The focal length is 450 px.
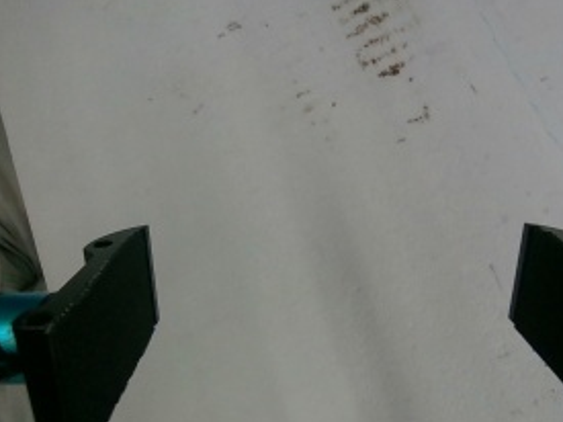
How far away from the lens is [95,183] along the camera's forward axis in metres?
0.271

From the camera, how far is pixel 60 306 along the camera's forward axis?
6.8cm

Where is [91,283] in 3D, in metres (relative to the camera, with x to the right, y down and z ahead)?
(-0.032, 0.012, 0.075)

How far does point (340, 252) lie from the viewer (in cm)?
24.3

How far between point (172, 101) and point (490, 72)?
0.188m

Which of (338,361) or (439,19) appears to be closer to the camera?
(338,361)

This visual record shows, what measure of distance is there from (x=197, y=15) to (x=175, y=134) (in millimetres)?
81

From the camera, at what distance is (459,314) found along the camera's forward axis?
228mm

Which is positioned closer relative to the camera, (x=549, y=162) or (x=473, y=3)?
(x=549, y=162)

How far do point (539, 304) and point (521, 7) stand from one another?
0.772 ft

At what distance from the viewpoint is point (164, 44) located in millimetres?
286

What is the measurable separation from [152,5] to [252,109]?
0.339 feet

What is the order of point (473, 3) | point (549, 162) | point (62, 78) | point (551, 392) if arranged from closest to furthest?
point (551, 392), point (549, 162), point (473, 3), point (62, 78)

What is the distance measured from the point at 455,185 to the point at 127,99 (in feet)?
0.666

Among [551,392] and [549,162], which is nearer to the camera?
[551,392]

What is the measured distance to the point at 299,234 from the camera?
0.248m

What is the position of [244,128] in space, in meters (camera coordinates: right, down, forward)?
(-0.022, -0.049, 0.266)

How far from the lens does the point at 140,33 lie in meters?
0.290

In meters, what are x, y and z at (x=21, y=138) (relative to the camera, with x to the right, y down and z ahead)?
(-0.166, -0.046, 0.285)

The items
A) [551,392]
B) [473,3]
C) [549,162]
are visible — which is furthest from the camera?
[473,3]

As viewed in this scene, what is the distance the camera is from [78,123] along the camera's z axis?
0.282 m

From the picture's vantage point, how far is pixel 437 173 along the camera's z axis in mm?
246

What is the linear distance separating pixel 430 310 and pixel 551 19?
0.183 m
